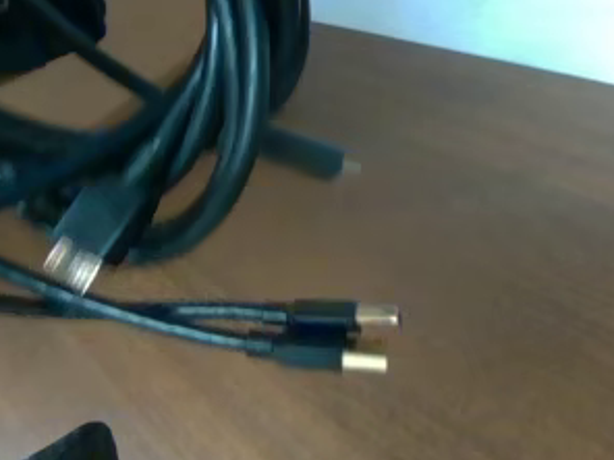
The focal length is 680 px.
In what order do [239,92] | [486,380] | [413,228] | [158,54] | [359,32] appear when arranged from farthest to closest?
[158,54] > [359,32] > [413,228] > [486,380] > [239,92]

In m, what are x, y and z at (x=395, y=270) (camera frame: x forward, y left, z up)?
(0.576, -0.077, -0.035)

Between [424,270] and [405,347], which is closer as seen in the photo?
[405,347]

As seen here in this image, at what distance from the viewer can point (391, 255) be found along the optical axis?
0.591m

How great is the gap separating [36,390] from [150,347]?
0.113m

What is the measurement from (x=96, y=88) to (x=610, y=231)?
74.4cm

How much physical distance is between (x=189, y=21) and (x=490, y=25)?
1.645 feet

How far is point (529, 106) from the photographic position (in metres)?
0.661

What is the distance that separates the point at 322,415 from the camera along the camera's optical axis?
0.501 meters

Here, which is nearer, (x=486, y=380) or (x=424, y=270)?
(x=486, y=380)

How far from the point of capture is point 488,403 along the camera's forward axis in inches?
17.81

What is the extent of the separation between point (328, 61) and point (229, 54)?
762 mm

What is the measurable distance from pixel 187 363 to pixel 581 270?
0.337 m

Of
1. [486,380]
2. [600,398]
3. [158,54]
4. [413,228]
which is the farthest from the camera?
[158,54]

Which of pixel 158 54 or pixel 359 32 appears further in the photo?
pixel 158 54

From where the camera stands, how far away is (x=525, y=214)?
56.2cm

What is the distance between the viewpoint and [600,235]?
514 mm

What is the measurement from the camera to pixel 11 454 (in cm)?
59.9

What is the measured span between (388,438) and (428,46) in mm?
520

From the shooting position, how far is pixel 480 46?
0.749m

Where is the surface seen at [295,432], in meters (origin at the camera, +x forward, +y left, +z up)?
(0.500, 0.007, -0.148)

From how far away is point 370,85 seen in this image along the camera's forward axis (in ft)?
2.630

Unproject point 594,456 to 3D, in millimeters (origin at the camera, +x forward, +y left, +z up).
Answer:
(398, -178, -141)
